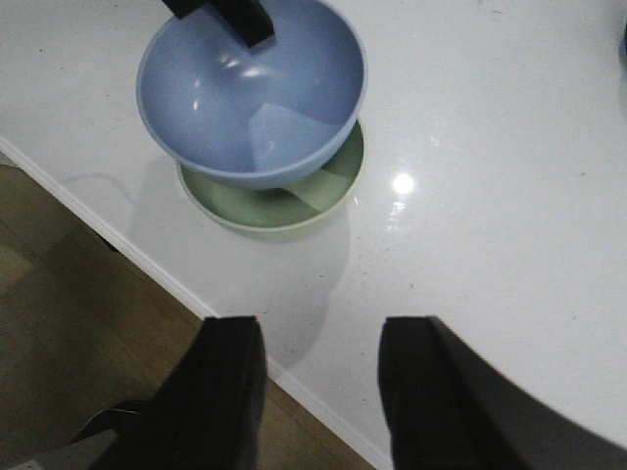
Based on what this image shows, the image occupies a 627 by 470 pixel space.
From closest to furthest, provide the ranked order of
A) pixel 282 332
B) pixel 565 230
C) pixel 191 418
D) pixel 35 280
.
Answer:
1. pixel 191 418
2. pixel 282 332
3. pixel 565 230
4. pixel 35 280

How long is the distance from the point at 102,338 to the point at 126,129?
821 mm

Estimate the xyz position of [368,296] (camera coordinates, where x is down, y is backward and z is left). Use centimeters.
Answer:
(5.2, -34.7, -4.2)

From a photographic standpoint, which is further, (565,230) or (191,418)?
(565,230)

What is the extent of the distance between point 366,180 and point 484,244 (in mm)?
103

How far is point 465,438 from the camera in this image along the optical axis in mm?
77

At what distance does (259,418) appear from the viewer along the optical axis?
102 millimetres

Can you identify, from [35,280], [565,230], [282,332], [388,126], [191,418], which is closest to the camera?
[191,418]

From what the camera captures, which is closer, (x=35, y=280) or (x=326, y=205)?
(x=326, y=205)

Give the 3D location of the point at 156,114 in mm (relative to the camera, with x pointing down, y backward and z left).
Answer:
(-67, -296, 94)

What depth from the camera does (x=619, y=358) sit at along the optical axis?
0.32 meters

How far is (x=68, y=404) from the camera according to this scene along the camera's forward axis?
3.411ft

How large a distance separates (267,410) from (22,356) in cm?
57.3

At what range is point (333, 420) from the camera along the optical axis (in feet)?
1.02

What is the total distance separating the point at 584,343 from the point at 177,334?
0.93 meters

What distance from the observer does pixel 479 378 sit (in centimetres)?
8.4

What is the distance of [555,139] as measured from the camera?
1.328 ft

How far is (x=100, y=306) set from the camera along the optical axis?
3.732ft

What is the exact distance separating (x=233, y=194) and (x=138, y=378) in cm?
83.7

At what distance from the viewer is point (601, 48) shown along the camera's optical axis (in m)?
0.45

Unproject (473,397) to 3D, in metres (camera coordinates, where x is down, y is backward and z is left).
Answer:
(0.028, -0.080, -0.027)

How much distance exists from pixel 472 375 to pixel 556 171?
35.5 cm

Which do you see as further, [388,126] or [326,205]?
[388,126]
